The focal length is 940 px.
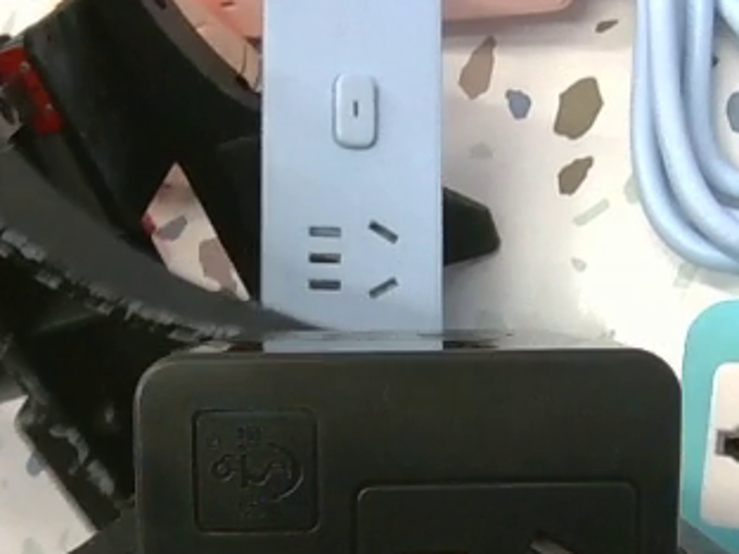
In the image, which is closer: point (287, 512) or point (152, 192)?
point (287, 512)

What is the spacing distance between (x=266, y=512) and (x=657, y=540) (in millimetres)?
43

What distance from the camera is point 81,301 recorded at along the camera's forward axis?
16.9cm

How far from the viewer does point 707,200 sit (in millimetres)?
220

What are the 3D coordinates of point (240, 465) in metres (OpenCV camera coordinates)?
(-0.014, 0.020, 0.100)

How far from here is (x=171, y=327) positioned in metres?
0.17

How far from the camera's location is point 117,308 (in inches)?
6.56

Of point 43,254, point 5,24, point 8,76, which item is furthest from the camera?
point 5,24

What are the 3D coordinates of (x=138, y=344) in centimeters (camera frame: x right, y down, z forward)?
(-4.4, 1.3, 18.1)

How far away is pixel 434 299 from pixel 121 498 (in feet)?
0.28

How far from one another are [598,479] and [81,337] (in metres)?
0.11

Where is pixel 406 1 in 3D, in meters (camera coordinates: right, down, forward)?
(0.009, -0.065, 0.232)

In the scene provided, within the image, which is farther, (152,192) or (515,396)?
(152,192)

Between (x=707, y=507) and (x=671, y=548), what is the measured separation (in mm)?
91

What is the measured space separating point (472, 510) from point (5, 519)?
0.31m

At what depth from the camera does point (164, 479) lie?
0.329ft

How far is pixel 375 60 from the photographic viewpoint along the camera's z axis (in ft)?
0.75

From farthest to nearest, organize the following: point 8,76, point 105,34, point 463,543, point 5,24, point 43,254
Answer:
1. point 5,24
2. point 105,34
3. point 8,76
4. point 43,254
5. point 463,543

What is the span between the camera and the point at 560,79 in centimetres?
27.9

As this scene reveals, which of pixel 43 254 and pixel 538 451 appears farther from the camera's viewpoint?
pixel 43 254

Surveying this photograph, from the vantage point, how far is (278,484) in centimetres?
10.0

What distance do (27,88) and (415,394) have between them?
0.15 meters

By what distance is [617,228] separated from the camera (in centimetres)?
25.0
